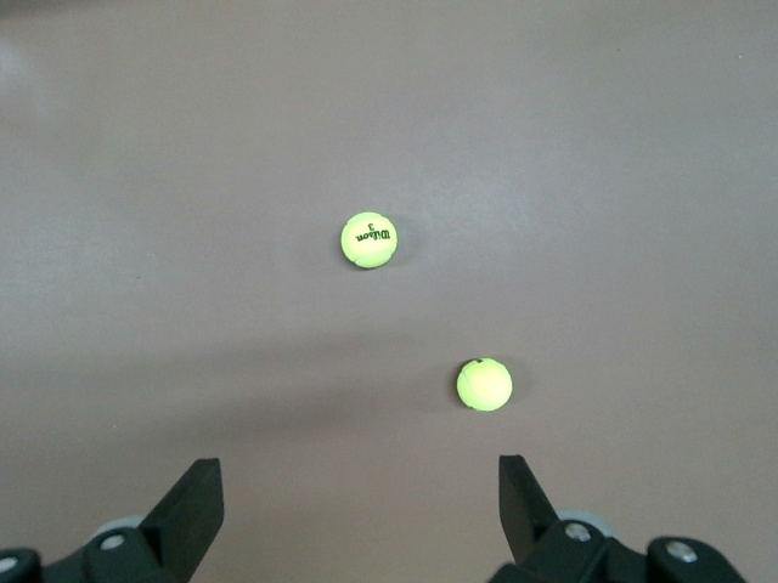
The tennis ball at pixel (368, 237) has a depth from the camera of 55.5cm.
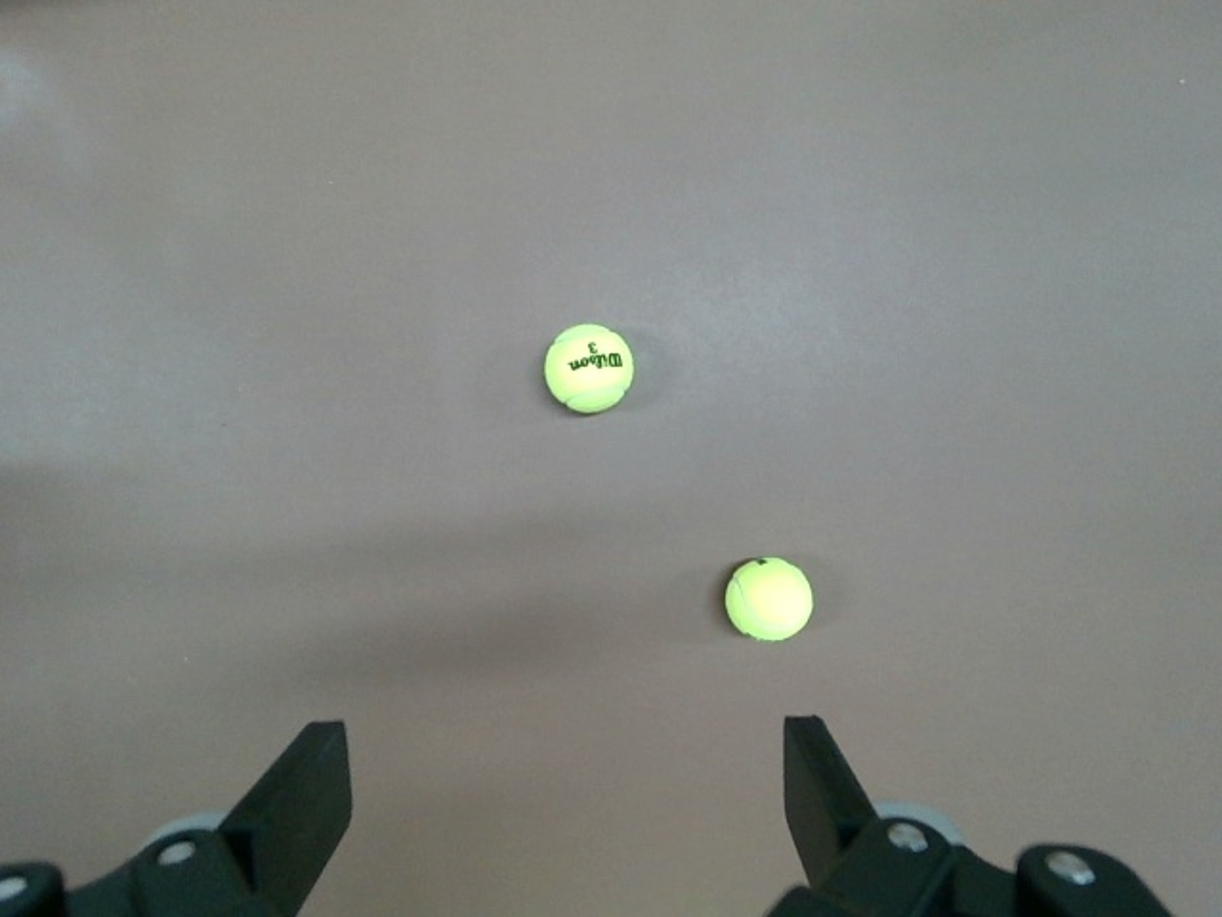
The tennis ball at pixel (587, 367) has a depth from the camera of 55.1cm.
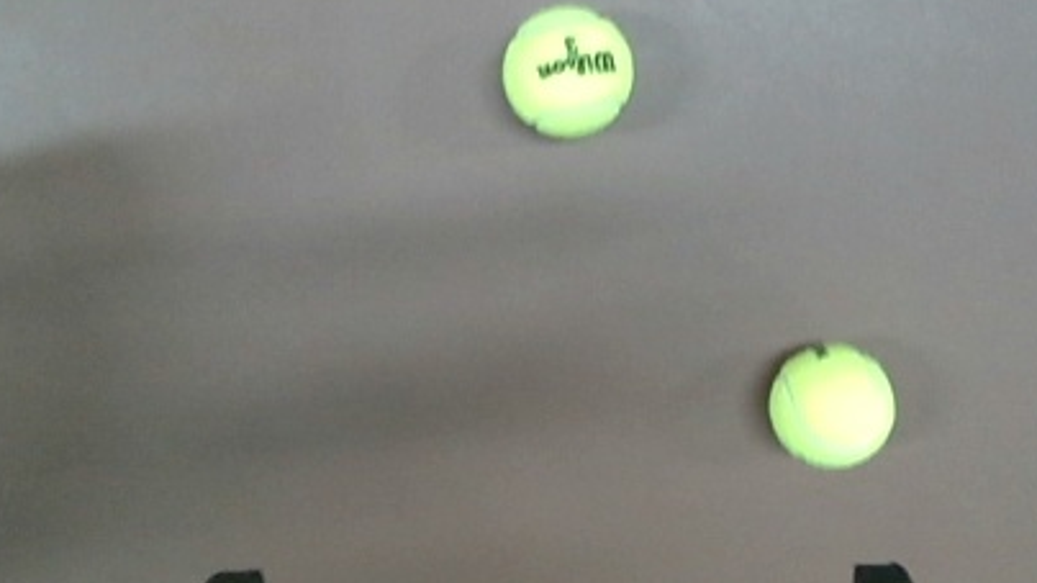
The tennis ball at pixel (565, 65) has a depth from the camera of 49.9cm.
